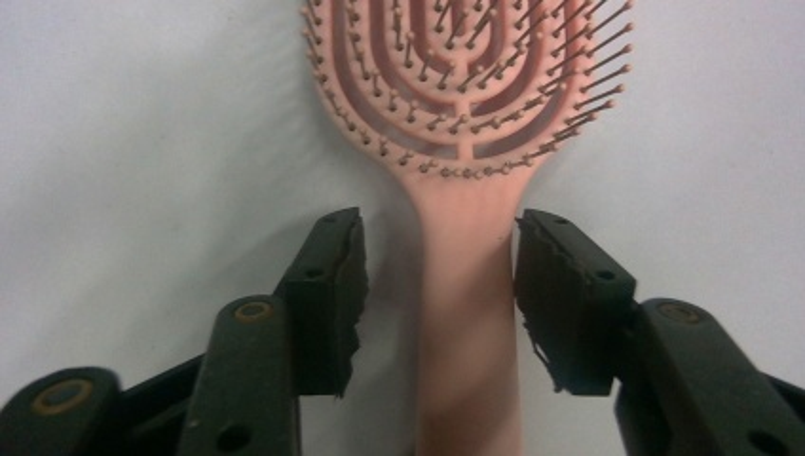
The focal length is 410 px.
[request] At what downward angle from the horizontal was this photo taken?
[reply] 85°
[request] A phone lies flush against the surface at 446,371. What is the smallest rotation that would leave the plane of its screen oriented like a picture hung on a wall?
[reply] 74°
